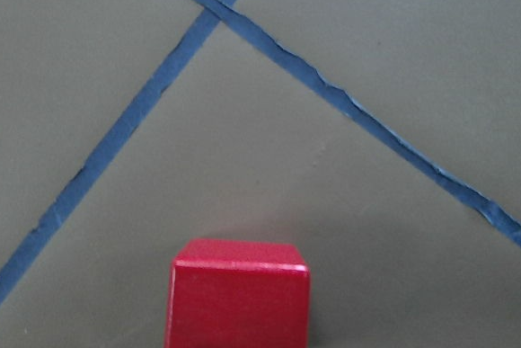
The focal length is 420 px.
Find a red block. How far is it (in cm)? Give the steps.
Pixel: (238, 306)
Endpoints: (169, 299), (307, 306)
Span in pixels = sqrt((307 - 169)^2 + (306 - 299)^2) = 138 px
Actual span ≈ 4.8 cm
Distance from the camera = focal length * actual span / span in pixels = 420 * 4.8 / 138 = 14.6 cm
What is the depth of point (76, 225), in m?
0.193
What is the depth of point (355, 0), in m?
0.204
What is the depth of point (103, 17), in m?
0.200
